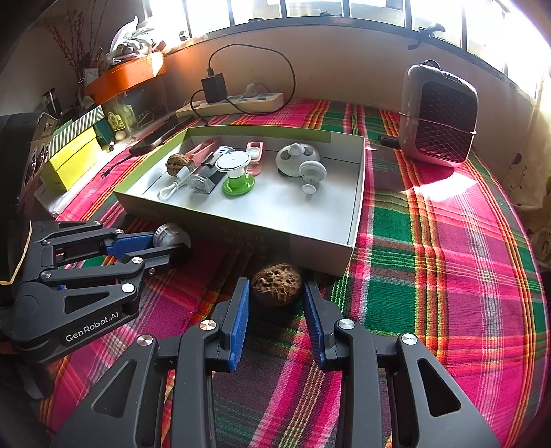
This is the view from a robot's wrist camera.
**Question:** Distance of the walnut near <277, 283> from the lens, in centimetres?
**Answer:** I'd say 10.9 centimetres.

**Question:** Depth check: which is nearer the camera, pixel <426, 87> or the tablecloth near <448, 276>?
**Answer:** Looks like the tablecloth near <448, 276>.

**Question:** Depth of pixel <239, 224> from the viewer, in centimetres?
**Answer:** The camera is 13.1 centimetres from pixel <239, 224>.

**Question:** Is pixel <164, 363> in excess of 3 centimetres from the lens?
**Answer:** yes

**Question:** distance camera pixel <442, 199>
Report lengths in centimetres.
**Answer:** Approximately 17.7 centimetres.

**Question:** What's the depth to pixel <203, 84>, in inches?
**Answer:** Somewhere near 14.7 inches.

